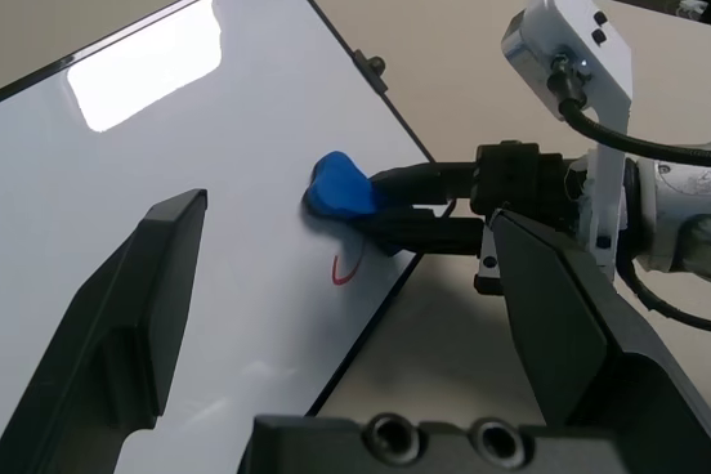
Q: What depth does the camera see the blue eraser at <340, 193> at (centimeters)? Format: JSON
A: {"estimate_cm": 30.9}
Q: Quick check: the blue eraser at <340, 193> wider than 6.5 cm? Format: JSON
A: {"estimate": false}
